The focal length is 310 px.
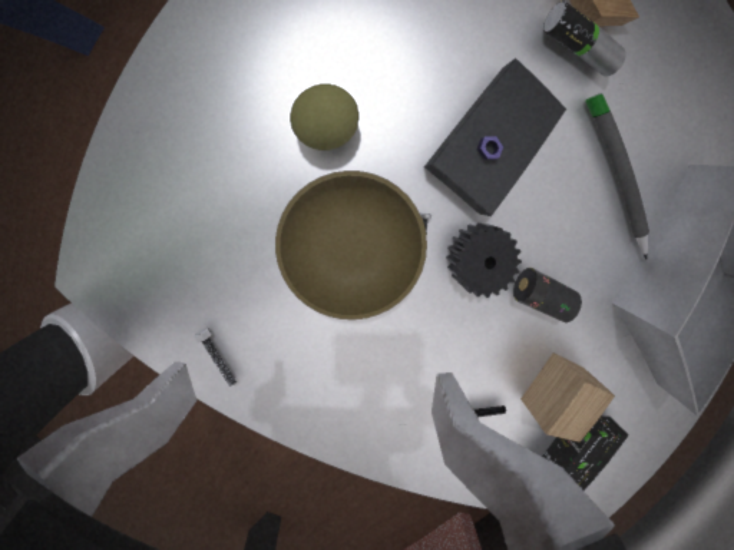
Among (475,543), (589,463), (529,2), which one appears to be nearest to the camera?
(529,2)

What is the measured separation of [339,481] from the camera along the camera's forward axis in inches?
47.62

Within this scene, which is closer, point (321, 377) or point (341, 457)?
point (321, 377)

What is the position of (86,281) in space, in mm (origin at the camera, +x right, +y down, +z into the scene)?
(-247, 6, 199)

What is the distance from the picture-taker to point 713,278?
22.0 centimetres

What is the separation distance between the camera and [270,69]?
0.168 metres

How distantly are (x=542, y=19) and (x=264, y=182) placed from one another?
0.247 m

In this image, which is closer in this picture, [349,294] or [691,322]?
[349,294]

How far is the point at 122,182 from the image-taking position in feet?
0.594

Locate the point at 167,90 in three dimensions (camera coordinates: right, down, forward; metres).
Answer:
(-0.144, -0.132, 0.166)

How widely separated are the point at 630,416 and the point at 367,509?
1465 millimetres

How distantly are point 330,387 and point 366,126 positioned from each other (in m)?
0.187

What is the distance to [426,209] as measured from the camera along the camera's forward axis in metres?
0.197

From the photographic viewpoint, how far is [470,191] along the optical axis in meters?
0.173

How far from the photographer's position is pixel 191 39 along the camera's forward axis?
15.6 centimetres

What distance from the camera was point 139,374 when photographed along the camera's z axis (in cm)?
104.1

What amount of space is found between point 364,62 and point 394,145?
0.061 meters

